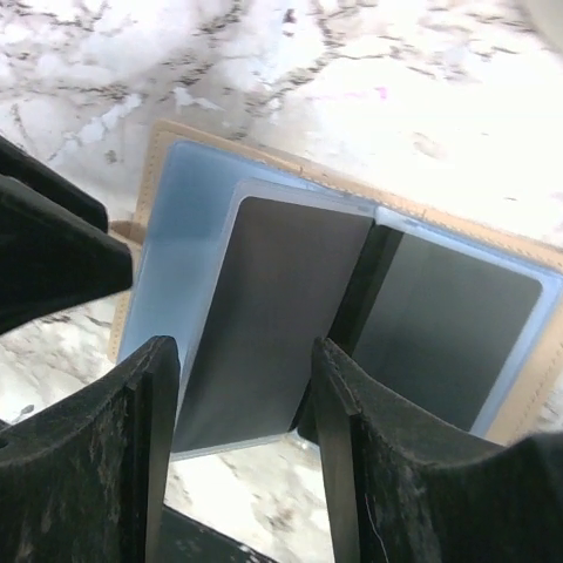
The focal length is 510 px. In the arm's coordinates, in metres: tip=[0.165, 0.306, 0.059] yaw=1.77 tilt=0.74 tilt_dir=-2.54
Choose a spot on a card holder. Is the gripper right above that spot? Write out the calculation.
Card holder: at (463, 316)
Spot straight below the gripper: (267, 329)
Gap right in the picture: about 0.062 m
Gap up in the picture: about 0.003 m
Picture right, in the arm's axes = (cos(yaw), sin(yaw)) = (cos(1.77), sin(1.77)) = (-0.198, 0.980)
Picture up, in the arm's axes = (-sin(yaw), cos(yaw)) = (-0.980, -0.198)
Move = gap right * picture right + gap up * picture up = 0.062 * (-0.198, 0.980) + 0.003 * (-0.980, -0.198) = (-0.015, 0.060) m
Target = tip + move = (0.165, 0.306) + (-0.015, 0.060) = (0.150, 0.366) m
Length of the move = sqrt((-0.015)^2 + 0.060^2) = 0.062 m
Lined up (within 0.02 m)? 0.062 >= 0.02, so no
